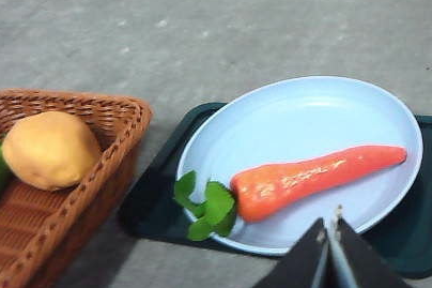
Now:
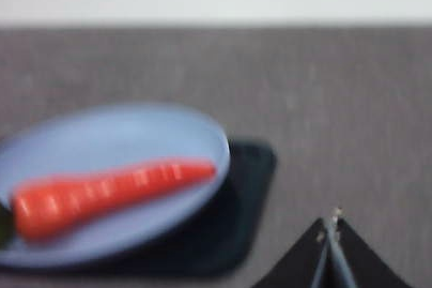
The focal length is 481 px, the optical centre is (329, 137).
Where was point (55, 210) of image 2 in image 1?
[270, 195]
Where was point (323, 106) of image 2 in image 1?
out of view
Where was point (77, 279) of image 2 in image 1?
hidden
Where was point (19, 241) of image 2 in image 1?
[241, 223]
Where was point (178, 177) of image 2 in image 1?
[374, 161]
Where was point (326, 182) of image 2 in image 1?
out of view
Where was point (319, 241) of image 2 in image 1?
on the gripper
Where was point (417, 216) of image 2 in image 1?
out of view
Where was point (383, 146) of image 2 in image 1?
out of view
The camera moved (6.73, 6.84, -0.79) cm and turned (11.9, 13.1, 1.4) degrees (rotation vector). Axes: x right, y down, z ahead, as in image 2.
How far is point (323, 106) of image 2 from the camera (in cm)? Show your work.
In image 1: out of view, so can't triangulate
Depth by eye ≈ 52.9 cm
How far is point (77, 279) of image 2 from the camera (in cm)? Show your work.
In image 1: hidden, so can't triangulate
Depth by eye ≈ 32.4 cm
